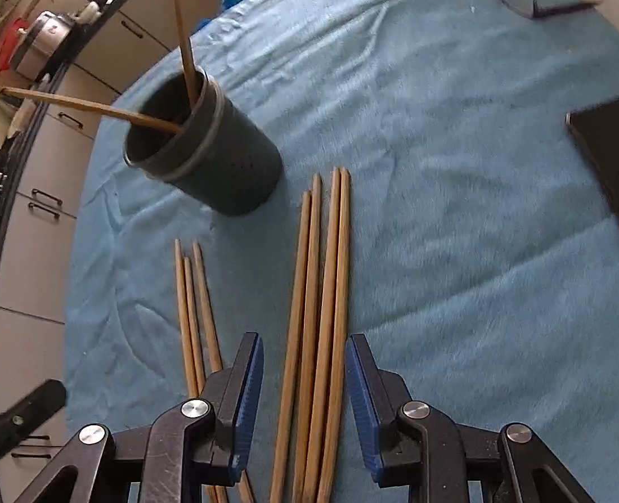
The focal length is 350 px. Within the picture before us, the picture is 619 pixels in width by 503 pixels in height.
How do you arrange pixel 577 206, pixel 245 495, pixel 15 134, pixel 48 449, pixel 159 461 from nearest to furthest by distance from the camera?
pixel 159 461 → pixel 577 206 → pixel 245 495 → pixel 48 449 → pixel 15 134

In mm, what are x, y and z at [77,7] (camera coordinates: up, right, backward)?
(1337, -1249, -1200)

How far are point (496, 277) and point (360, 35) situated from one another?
24.8cm

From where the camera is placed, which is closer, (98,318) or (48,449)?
(98,318)

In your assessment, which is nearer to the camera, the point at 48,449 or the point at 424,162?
the point at 424,162

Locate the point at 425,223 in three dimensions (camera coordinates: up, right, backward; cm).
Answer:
(1.7, 7.0, -20.2)

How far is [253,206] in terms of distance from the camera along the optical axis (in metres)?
0.27

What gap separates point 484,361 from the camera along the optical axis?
161 mm

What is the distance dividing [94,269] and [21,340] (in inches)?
26.90

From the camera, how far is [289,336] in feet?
0.71

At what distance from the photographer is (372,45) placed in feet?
0.88

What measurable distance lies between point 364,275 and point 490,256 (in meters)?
0.08

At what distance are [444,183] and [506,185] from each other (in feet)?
0.13

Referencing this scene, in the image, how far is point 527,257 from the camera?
16.6cm

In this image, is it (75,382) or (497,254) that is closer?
(497,254)

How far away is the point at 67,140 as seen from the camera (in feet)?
3.45

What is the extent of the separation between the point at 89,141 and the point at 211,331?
1331 millimetres

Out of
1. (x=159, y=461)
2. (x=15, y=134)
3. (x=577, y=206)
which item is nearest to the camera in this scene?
(x=159, y=461)

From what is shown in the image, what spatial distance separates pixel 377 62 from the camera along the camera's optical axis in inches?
10.18

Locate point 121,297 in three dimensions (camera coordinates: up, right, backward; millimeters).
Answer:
(-49, -200, -328)

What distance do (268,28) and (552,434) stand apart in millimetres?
466

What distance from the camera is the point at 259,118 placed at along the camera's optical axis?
30.4cm

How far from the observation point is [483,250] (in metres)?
0.18
